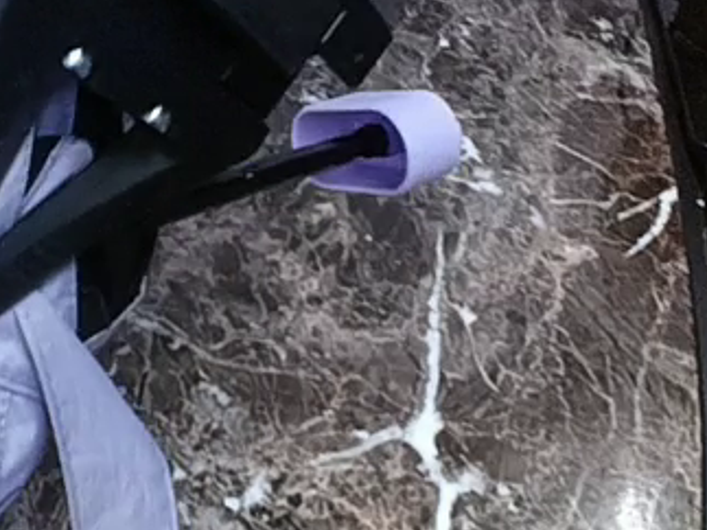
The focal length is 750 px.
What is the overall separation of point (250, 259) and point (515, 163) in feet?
0.467

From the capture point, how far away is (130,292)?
0.546 feet

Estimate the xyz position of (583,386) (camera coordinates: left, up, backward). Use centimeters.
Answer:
(-9.3, -4.8, -29.1)

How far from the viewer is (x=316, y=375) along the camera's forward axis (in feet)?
0.983

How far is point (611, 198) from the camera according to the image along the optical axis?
35.7cm

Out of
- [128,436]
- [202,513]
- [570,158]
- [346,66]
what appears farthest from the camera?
[570,158]

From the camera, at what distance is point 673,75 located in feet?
1.349

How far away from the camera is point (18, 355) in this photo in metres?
0.146

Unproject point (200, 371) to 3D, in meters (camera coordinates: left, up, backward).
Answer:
(0.063, -0.044, -0.303)

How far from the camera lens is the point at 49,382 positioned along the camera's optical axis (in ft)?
0.487

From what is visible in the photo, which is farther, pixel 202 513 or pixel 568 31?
pixel 568 31

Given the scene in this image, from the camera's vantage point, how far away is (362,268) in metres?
0.335

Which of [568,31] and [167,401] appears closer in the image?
[167,401]

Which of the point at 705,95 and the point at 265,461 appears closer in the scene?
the point at 265,461

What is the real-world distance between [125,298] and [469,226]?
21.2 cm

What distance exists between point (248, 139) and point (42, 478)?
0.193 m

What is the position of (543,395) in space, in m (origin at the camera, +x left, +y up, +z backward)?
(-0.076, -0.051, -0.290)

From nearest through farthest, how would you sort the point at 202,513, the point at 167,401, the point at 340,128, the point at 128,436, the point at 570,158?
the point at 128,436
the point at 340,128
the point at 202,513
the point at 167,401
the point at 570,158

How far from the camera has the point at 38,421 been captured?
0.504 ft

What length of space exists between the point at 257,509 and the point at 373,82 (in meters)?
0.253

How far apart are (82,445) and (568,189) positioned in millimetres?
273

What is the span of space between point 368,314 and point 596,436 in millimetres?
107

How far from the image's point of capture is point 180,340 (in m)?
0.312
